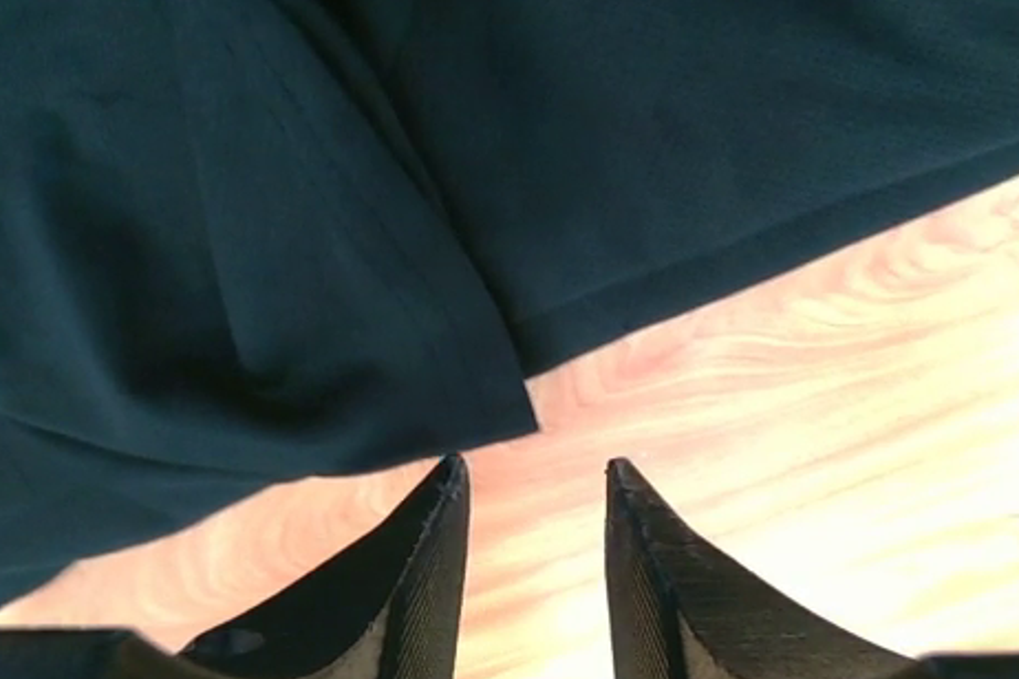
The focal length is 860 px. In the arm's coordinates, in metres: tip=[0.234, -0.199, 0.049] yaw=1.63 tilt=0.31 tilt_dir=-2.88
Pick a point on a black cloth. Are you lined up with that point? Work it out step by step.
Black cloth: pixel (250, 148)
Going straight down, the gripper lands at: (544, 402)
Gap right in the picture ~ -0.051 m
Gap up in the picture ~ 0.050 m
Picture right, in the arm's axes = (cos(yaw), sin(yaw)) = (cos(1.63), sin(1.63)) = (-0.059, 0.998)
Picture up, in the arm's axes = (-sin(yaw), cos(yaw)) = (-0.998, -0.059)
Move = gap right * picture right + gap up * picture up = -0.051 * (-0.059, 0.998) + 0.050 * (-0.998, -0.059) = (-0.047, -0.054) m
Goal = tip + move = (0.234, -0.199) + (-0.047, -0.054) = (0.187, -0.253) m
Length of the move = sqrt((-0.047)**2 + (-0.054)**2) = 0.072 m
Lined up (within 0.02 m)? 0.072 >= 0.02, so no
